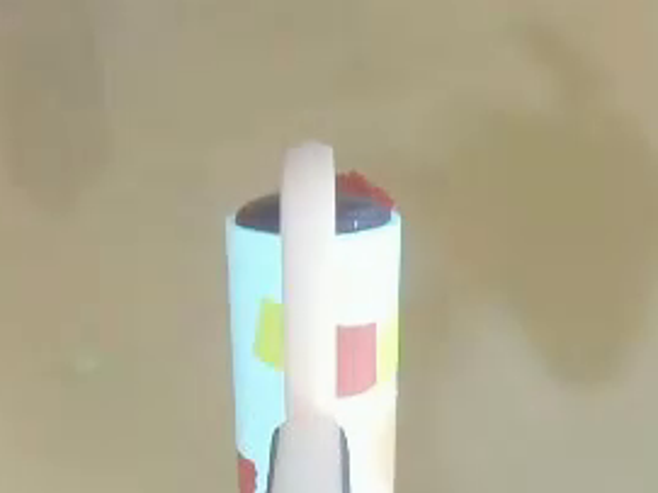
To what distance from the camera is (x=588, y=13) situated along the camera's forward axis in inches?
25.16

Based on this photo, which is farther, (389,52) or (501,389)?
(501,389)

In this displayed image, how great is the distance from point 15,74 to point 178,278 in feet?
0.443

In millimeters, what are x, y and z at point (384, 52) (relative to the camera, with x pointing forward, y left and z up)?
(523, -34, 118)

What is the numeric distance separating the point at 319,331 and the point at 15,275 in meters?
0.258

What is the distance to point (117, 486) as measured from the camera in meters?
0.440

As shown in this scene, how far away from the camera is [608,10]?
0.653 meters

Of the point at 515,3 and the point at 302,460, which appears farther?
the point at 515,3

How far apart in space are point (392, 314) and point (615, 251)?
0.522 m

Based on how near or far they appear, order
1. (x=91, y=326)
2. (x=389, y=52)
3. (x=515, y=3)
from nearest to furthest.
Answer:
(x=91, y=326) → (x=389, y=52) → (x=515, y=3)

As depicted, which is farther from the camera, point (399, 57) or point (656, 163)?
point (656, 163)

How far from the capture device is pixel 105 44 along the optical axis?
416 millimetres

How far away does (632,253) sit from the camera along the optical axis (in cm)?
70.1

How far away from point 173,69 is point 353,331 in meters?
0.280

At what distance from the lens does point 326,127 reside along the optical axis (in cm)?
50.1

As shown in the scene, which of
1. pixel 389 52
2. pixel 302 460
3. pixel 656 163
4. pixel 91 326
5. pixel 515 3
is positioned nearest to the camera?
pixel 302 460

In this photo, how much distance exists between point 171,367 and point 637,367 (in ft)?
1.459

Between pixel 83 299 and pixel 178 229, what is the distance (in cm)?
6.2

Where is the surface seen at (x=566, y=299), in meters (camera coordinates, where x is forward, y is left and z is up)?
(0.653, -0.181, -0.037)

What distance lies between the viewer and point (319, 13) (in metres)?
0.491

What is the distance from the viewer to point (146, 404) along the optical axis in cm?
44.8

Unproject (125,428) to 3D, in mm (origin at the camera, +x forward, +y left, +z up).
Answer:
(441, 106, -93)

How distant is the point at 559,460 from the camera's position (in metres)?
0.670
